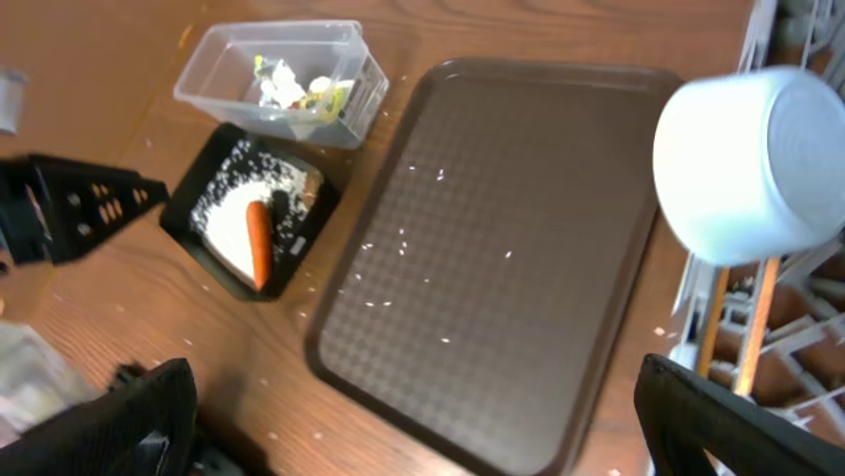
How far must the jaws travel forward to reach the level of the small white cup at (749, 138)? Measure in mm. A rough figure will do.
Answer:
roughly 143 mm
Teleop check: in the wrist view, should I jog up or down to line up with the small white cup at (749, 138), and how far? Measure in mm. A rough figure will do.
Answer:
28 mm up
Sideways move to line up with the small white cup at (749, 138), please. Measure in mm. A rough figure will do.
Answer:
165 mm right
